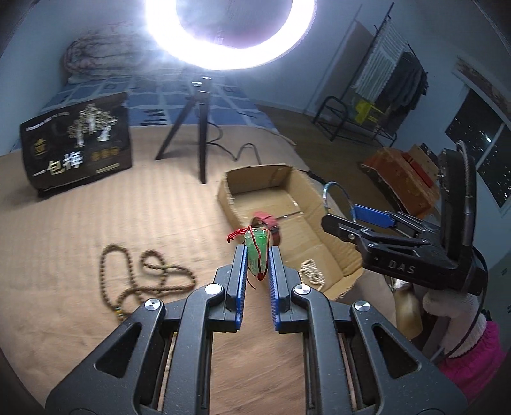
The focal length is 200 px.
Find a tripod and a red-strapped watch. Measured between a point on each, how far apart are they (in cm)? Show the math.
Tripod: pixel (201, 97), depth ≈ 30.8 cm
Red-strapped watch: pixel (263, 218), depth ≈ 29.1 cm
Gap across the image ≈ 23.7 cm
Depth gap = 30.8 - 29.1 = 1.7 cm
Total distance = √(gap across the image² + depth gap²) = √(23.7² + 1.7²) = 23.8 cm
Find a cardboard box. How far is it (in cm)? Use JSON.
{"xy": [279, 191], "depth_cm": 43.1}
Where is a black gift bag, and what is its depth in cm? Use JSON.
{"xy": [95, 147], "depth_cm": 25.3}
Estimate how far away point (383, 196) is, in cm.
140.8
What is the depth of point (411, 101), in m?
1.540
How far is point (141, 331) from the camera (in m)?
0.047
